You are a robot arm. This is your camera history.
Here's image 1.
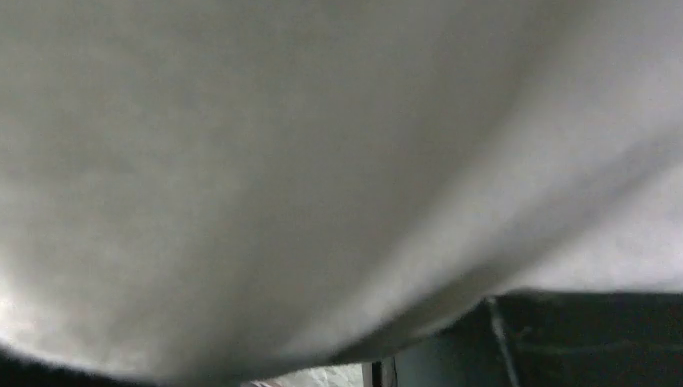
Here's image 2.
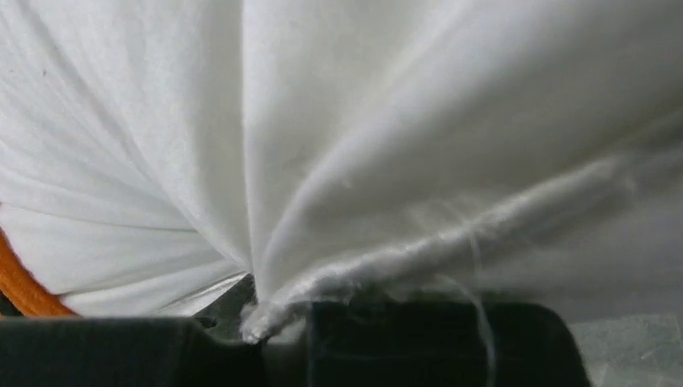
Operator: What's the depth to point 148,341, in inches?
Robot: 1.2 inches
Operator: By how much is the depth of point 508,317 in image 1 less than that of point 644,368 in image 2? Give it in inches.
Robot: 8.1 inches
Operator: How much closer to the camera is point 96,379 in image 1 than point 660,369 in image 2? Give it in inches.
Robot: 7.7 inches
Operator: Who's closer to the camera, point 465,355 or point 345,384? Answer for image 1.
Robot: point 465,355
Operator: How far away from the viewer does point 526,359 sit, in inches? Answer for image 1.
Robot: 1.2 inches
